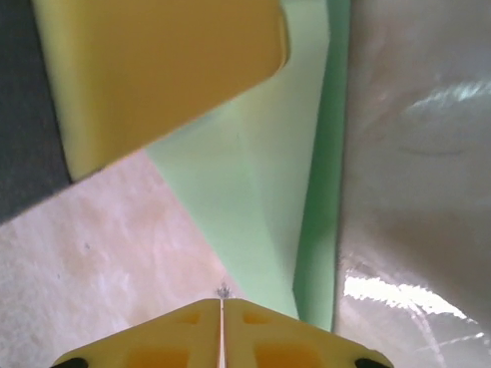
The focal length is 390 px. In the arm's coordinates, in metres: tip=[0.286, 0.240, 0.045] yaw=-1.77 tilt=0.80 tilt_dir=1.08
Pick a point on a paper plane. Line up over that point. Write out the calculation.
Paper plane: at (270, 205)
Going straight down, the gripper lands at: (305, 266)
Error right in the picture ≈ -0.013 m
Error up in the picture ≈ 0.017 m
Picture right, in the arm's axes = (cos(yaw), sin(yaw)) = (cos(-1.77), sin(-1.77)) = (-0.198, -0.980)
Picture up, in the arm's axes = (-sin(yaw), cos(yaw)) = (0.980, -0.198)
Move = error right * picture right + error up * picture up = -0.013 * (-0.198, -0.980) + 0.017 * (0.980, -0.198) = (0.019, 0.009) m
Target = tip + move = (0.286, 0.240) + (0.019, 0.009) = (0.305, 0.249) m
Length of the move = sqrt(0.019^2 + 0.009^2) = 0.021 m
Lined up to begin with (within 0.02 m)? 0.021 >= 0.02, so no
